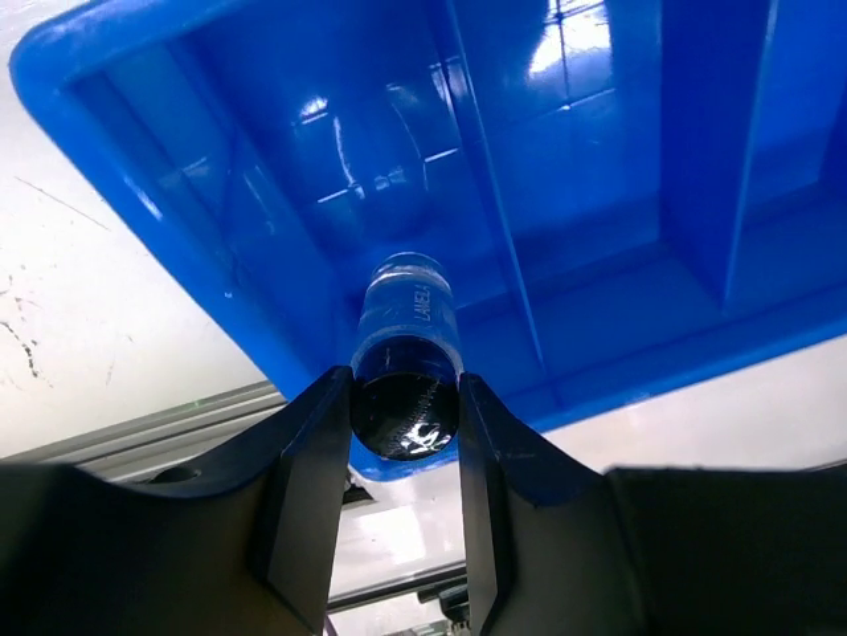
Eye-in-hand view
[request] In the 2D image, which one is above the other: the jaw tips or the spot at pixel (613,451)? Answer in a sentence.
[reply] In the 2D image, the jaw tips are above the spot at pixel (613,451).
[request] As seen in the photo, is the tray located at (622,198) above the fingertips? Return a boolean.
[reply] True.
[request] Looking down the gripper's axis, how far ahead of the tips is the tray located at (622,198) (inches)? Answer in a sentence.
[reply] The along-axis distance from the fingertips to the tray located at (622,198) works out to 4.7 in.
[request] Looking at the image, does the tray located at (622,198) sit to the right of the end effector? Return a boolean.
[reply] true
